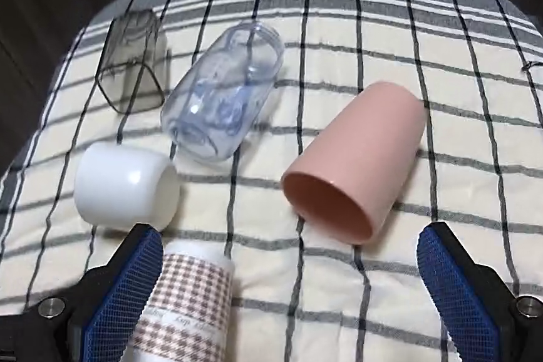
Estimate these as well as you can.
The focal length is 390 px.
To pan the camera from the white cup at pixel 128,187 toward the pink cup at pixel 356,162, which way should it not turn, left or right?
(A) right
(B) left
(B) left
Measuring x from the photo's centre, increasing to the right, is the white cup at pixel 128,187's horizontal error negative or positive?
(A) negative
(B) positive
(A) negative
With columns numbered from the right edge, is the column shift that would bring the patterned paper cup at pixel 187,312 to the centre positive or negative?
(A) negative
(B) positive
(A) negative
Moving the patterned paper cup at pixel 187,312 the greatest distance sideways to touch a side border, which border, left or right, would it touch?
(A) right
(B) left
(A) right
